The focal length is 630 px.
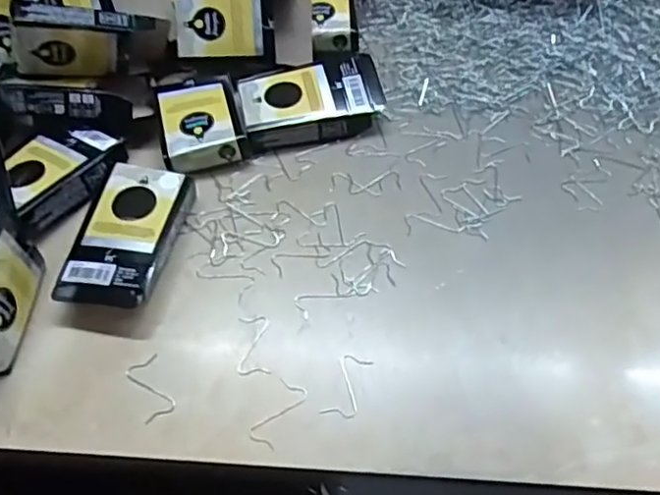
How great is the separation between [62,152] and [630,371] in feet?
1.213

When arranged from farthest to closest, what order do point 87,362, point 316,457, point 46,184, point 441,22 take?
1. point 441,22
2. point 46,184
3. point 87,362
4. point 316,457

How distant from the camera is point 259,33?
0.458 metres

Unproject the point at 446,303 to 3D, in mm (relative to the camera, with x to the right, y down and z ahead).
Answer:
(68, 33, 362)

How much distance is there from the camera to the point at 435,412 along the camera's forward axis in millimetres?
324

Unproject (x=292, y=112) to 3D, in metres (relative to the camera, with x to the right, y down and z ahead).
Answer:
(-0.026, -0.092, 0.430)

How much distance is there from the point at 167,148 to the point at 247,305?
4.89 inches

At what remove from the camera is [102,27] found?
16.41 inches

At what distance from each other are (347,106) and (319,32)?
0.270 ft

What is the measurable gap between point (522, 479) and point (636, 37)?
0.367 meters

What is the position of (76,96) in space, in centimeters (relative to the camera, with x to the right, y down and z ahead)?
(-16.8, -10.0, 42.3)

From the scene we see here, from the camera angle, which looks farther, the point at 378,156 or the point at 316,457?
the point at 378,156

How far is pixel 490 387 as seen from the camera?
0.331 metres

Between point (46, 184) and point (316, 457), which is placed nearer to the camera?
point (316, 457)

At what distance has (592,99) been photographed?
451 mm

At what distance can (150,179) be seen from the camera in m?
0.397

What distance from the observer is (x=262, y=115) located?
429 millimetres

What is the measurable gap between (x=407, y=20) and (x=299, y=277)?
0.262 metres

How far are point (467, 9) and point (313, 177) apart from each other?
0.699 feet

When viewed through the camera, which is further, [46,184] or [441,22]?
[441,22]

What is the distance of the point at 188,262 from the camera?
386 millimetres

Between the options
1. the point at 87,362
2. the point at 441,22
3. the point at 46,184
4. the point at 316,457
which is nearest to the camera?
the point at 316,457

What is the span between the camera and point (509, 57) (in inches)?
18.91
